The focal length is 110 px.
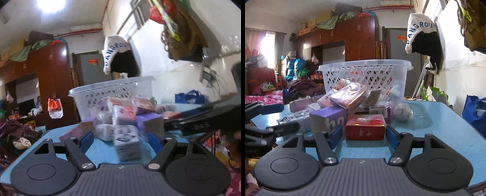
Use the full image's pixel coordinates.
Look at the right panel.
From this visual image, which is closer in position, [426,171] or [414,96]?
[426,171]

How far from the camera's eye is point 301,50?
120.52 inches

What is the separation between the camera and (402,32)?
2.389m

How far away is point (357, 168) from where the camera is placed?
0.051m

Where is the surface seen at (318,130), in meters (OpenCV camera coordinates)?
(-0.069, 0.045, 0.157)

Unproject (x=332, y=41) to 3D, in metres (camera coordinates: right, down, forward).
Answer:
(-0.865, -1.590, 2.666)

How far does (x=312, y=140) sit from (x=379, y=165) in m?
0.059

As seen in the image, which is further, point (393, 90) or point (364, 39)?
point (364, 39)

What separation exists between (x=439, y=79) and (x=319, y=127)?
5.016 feet

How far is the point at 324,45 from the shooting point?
9.681ft

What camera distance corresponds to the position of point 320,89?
1648 mm

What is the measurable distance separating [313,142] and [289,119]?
11.1cm

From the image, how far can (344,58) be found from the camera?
313.5cm

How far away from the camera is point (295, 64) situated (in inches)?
109.48

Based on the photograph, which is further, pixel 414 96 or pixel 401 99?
pixel 414 96

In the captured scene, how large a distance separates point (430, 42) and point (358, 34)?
1.871 meters

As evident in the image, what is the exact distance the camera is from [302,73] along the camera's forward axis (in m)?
2.838
